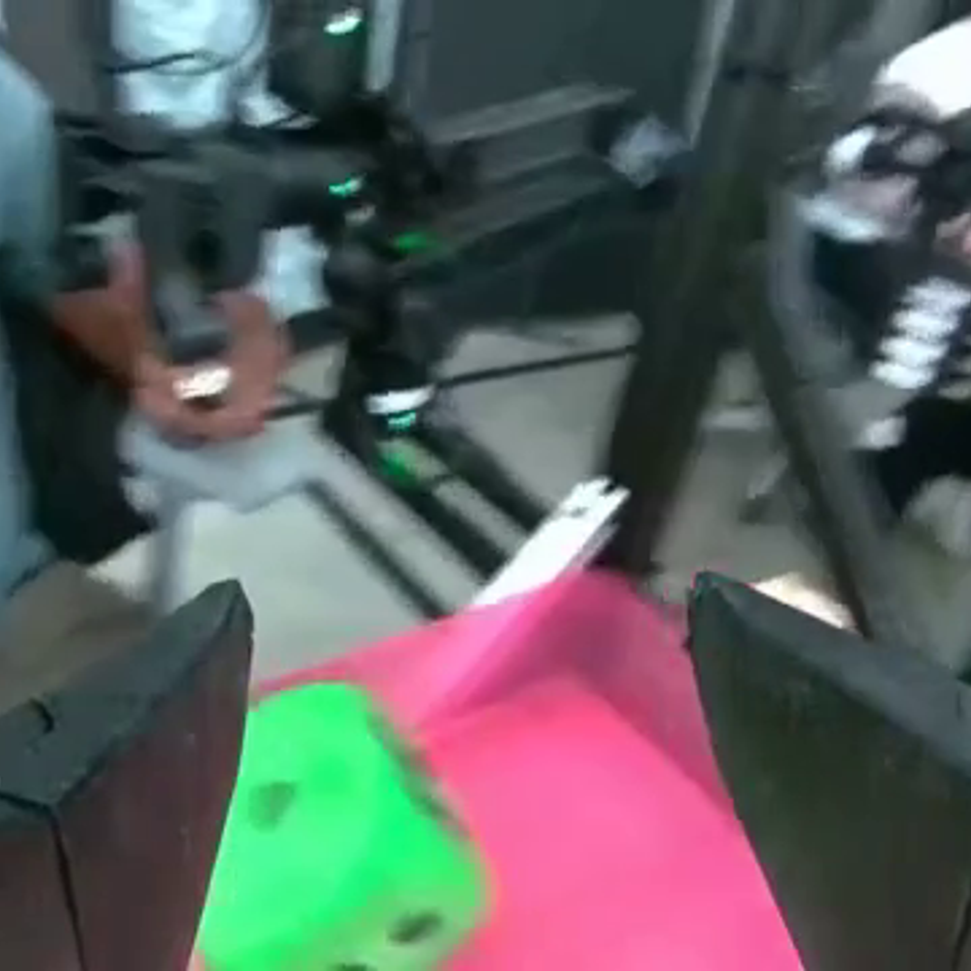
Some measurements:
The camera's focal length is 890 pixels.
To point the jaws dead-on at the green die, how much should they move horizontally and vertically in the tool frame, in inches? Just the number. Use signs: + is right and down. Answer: [-1.1, 5.6]
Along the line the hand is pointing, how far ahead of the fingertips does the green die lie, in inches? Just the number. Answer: 4.2
